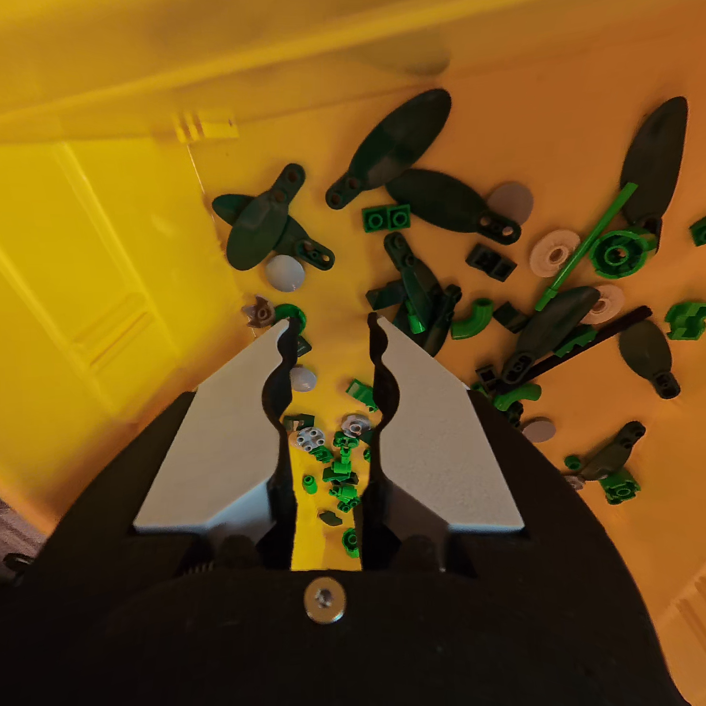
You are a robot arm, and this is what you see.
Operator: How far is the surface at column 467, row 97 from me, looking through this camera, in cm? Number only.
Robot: 11
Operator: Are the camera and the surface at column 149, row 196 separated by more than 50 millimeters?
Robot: Yep
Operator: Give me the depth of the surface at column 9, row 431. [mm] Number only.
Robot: 65
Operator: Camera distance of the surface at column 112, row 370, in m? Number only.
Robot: 0.09
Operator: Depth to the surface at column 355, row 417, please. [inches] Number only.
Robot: 7
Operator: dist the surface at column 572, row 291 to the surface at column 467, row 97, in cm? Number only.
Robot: 8
